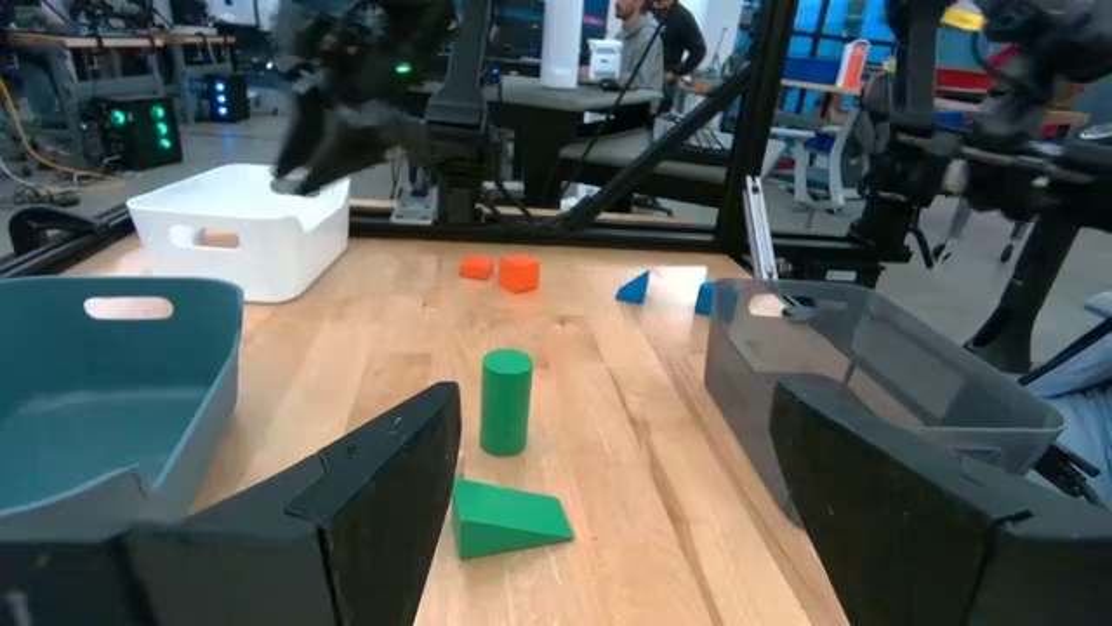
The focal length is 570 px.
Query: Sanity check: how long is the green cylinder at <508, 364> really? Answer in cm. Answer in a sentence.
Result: A ruler laid along the green cylinder at <508, 364> would read about 6.4 centimetres.
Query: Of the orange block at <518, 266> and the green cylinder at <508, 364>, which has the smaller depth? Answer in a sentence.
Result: For the orange block at <518, 266> versus the green cylinder at <508, 364>, closer to the camera is the green cylinder.
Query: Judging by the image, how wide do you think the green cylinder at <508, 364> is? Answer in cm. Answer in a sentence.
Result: The true width of the green cylinder at <508, 364> is 2.8 centimetres.
